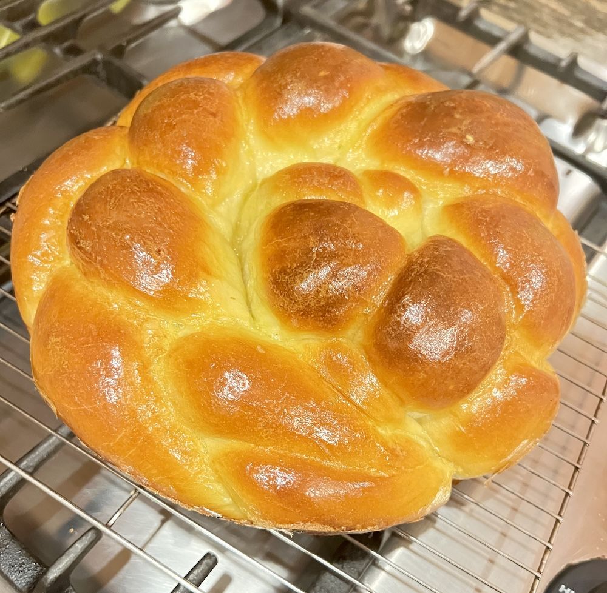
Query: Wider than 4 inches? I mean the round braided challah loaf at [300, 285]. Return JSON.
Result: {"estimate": true}
